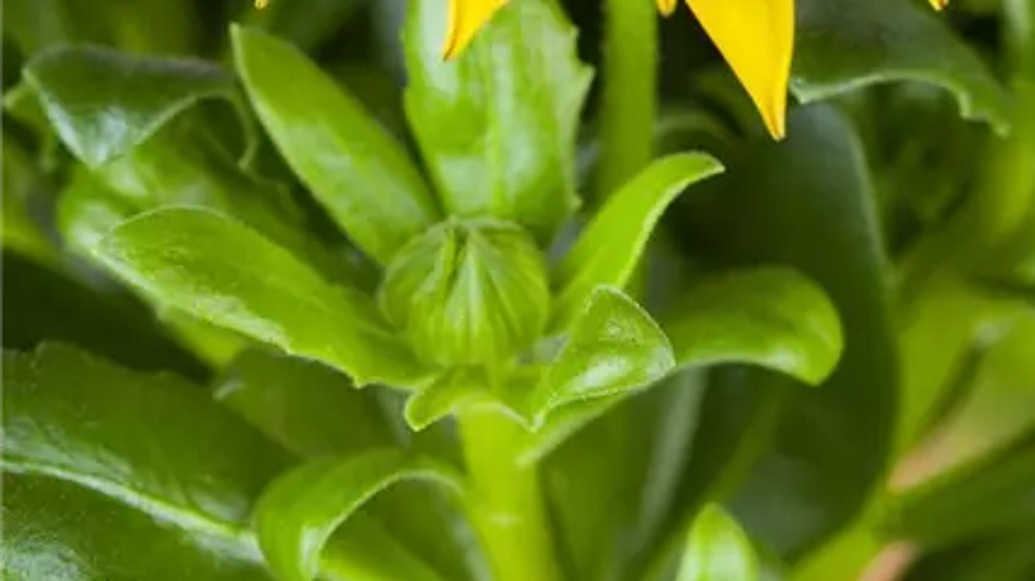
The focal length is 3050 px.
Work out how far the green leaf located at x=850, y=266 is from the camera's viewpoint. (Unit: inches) 8.1in
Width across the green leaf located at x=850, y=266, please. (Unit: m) 0.014m
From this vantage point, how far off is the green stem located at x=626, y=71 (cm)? 18.9cm
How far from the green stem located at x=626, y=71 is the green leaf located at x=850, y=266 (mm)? 27mm
